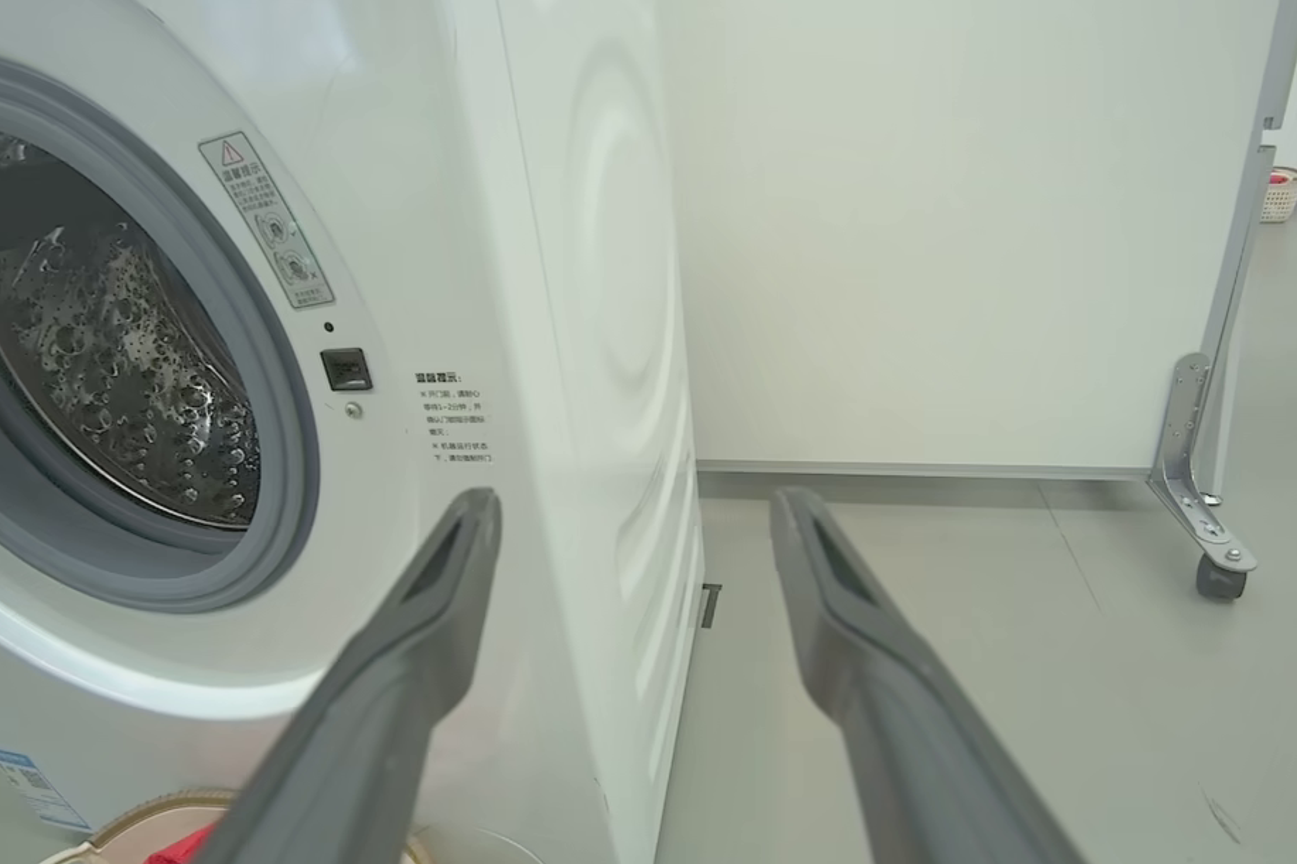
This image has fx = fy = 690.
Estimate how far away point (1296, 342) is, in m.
1.25
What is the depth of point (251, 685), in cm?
46.9
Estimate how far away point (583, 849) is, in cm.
46.1
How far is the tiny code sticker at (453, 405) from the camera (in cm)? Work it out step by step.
Physical span ≈ 4.2 cm
Edges: (448, 371), (463, 462)
Apparent span = √((463 − 448)² + (462 − 371)²) = 92 px
Depth = focal length × physical span ÷ apparent span = 690 × 4.2 ÷ 92 = 31.5 cm
